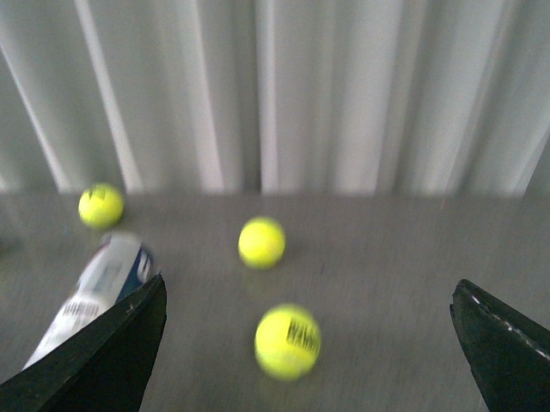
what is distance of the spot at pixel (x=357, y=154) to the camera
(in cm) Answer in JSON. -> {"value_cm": 65.3}
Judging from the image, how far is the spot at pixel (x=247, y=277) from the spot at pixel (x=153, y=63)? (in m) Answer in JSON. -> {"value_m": 0.395}
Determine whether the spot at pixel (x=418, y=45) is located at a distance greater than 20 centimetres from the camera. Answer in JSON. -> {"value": true}
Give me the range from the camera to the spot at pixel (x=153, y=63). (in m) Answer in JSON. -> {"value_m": 0.578}
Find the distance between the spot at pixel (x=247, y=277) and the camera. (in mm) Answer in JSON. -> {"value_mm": 486}
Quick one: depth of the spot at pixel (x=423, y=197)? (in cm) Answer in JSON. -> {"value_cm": 67.9}
